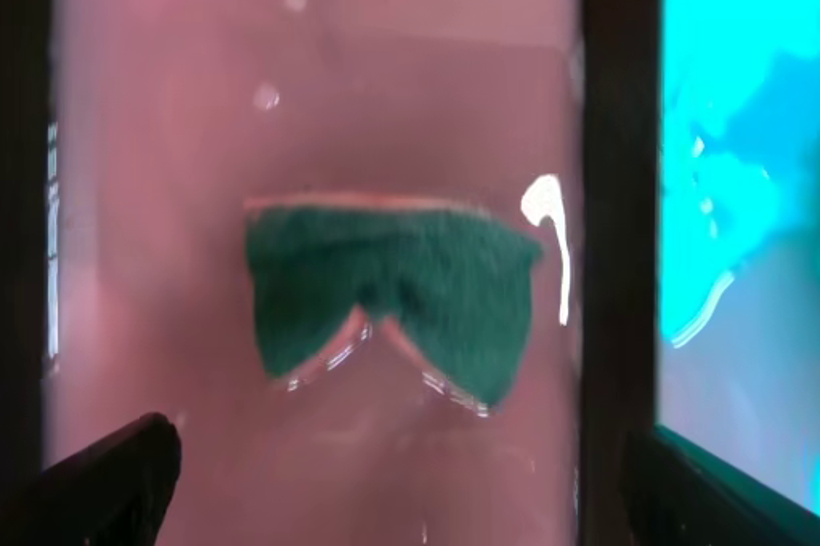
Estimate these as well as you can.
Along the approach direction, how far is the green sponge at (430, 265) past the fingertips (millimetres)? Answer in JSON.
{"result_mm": 76}
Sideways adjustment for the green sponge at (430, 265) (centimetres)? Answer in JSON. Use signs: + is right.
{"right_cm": 1.1}
